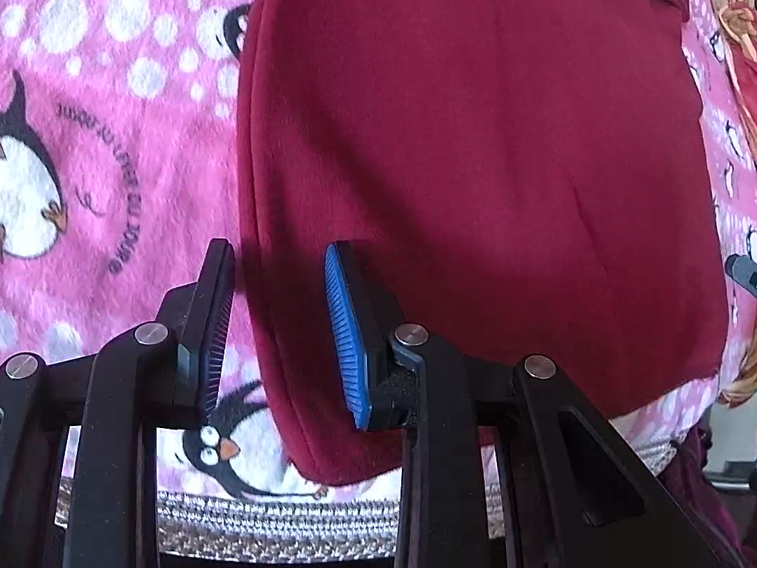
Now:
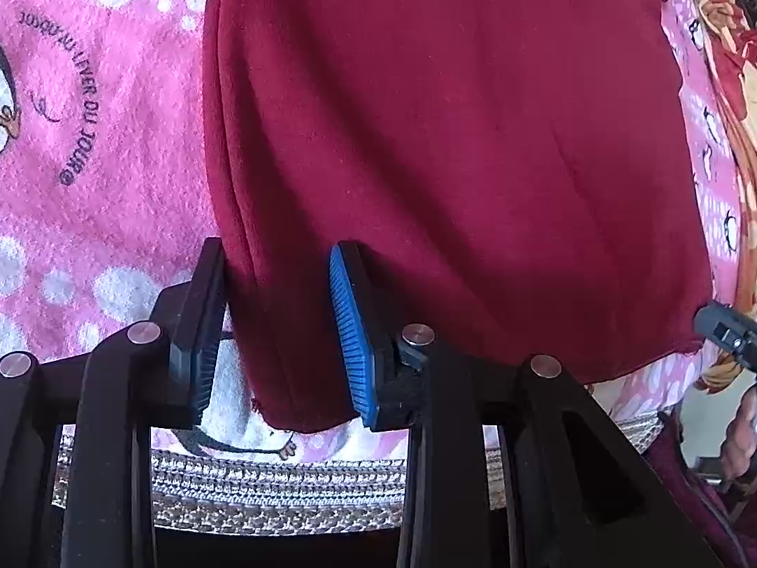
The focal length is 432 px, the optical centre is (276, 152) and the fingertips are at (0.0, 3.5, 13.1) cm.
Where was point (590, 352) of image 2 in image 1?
[603, 387]
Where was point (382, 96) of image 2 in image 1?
[410, 171]
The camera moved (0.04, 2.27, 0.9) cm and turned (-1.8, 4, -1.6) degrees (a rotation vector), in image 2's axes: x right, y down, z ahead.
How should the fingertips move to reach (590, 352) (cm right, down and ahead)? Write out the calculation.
In image 1: (603, 387)
Lens distortion: too large to triangulate
Estimated depth ≈ 14.0 cm
Right of the camera ≈ 14.1 cm
Down from the camera ≈ 9.0 cm
From the fingertips = (right, down, depth) - fingertips = (14.1, 9.0, 14.0) - (0.0, 3.5, 13.1) = (14.1, 5.5, 0.9) cm
Would closing now pinch that exact spot? no
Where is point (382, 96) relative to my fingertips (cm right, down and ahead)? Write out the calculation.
In image 1: (410, 171)
Lens distortion: small
Corrected for the turn = (410, 171) rotated by (1.8, -4, 1.6) degrees = (377, 160)
Shift in y = 160 - 96 = 64 px
Pixels from centre = 160 - 152 = 8 px
Depth = (focal length * move down - pixels from centre * move ahead) / shift = (432 * 2.27 - 8 * 0.9) / 64 = (980.64 - 7.2) / 64 = 973.44 / 64 = 15.2 cm
Right of the camera ≈ 3.9 cm
Down from the camera ≈ -2.0 cm
From the fingertips = (right, down, depth) - fingertips = (3.9, -2.0, 15.2) - (0.0, 3.5, 13.1) = (3.9, -5.5, 2.1) cm
Would closing now pinch that exact spot? no
